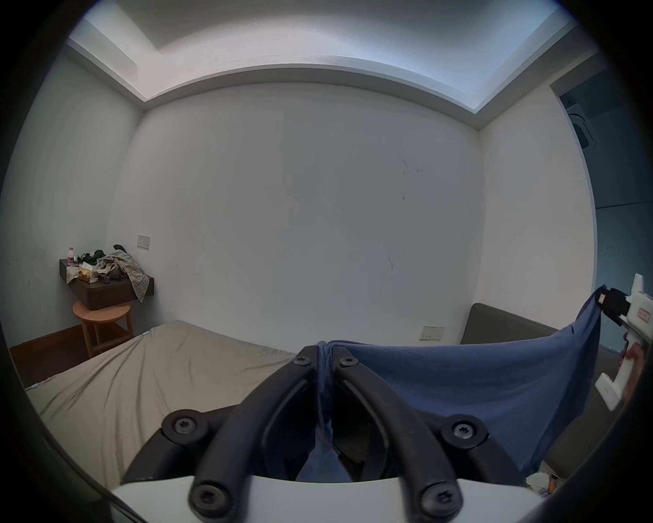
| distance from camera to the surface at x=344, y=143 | 104.4 centimetres |
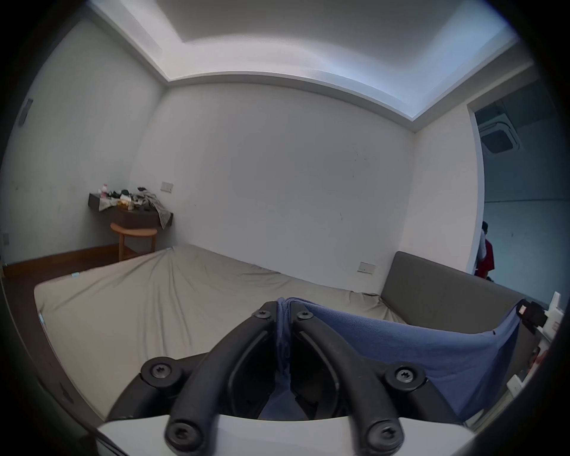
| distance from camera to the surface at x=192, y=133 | 147.4 centimetres |
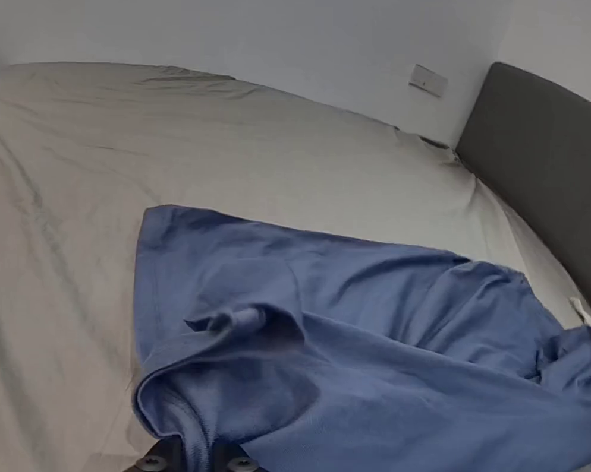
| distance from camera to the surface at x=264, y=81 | 128.1 centimetres |
